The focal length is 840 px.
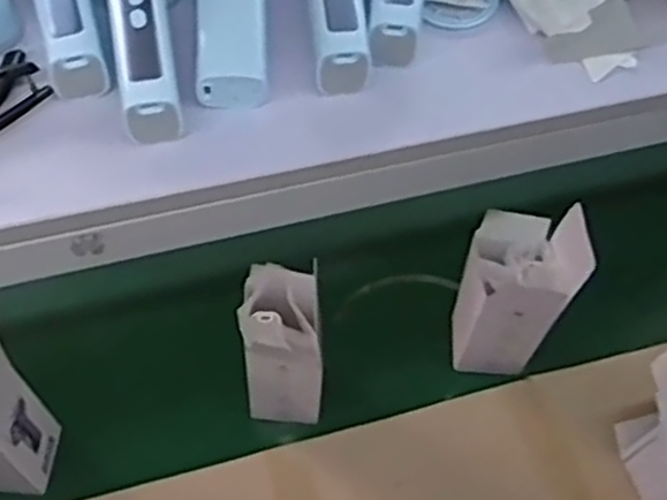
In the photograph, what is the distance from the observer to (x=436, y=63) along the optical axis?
51.1cm

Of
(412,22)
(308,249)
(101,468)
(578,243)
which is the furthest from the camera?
(308,249)

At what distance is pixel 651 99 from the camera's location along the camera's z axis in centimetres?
51.2

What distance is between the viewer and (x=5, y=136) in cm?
47.0

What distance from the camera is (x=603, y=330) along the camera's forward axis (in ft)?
3.168

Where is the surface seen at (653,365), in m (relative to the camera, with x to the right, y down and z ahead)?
(0.340, 0.123, 0.887)

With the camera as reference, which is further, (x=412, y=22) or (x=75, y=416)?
(x=75, y=416)

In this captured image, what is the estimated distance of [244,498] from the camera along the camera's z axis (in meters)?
0.798

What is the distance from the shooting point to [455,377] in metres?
0.901

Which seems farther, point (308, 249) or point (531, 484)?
point (308, 249)

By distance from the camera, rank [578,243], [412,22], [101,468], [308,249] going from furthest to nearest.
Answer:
1. [308,249]
2. [101,468]
3. [578,243]
4. [412,22]

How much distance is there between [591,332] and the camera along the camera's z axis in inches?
38.09

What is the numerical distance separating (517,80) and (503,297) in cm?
31.0

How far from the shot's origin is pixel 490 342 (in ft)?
2.815

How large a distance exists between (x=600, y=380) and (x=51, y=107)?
64.3 centimetres

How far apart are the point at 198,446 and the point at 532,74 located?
0.531 m

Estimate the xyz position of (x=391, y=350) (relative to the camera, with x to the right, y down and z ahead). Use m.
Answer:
(0.064, 0.111, 0.922)

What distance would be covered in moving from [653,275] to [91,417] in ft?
2.113

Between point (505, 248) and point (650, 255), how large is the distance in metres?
0.276

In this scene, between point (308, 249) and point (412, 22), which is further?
point (308, 249)

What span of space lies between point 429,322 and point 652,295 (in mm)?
266

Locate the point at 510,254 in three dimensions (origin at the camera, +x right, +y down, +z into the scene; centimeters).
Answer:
(16.8, 0.4, 79.3)

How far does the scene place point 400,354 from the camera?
91.9cm
